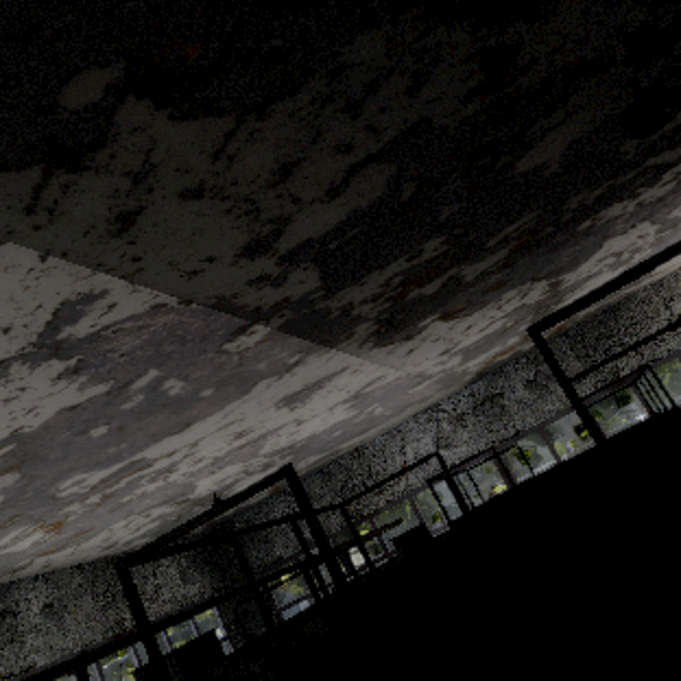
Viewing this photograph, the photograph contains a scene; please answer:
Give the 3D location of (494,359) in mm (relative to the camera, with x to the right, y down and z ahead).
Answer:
(3812, 471, 17471)

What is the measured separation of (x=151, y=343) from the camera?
22.8 ft

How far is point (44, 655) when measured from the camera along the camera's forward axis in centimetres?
1402

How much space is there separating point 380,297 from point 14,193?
5502mm

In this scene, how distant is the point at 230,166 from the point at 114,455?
20.0 feet

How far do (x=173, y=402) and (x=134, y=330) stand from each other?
2.57m

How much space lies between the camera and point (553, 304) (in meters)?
14.7

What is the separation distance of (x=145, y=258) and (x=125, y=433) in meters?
4.29

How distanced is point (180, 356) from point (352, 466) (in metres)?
13.3

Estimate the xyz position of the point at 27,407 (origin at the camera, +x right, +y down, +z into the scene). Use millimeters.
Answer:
(-3137, 667, 6918)

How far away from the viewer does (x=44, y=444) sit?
26.5 ft

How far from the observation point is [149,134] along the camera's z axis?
166 inches

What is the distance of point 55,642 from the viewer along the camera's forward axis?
14424 millimetres

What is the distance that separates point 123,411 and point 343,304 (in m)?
2.95

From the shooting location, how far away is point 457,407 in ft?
64.1

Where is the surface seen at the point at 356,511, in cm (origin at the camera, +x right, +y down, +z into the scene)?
(44, 496, 2012)

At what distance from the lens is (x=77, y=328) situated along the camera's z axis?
5.96m

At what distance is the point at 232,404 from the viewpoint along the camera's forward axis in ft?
33.6
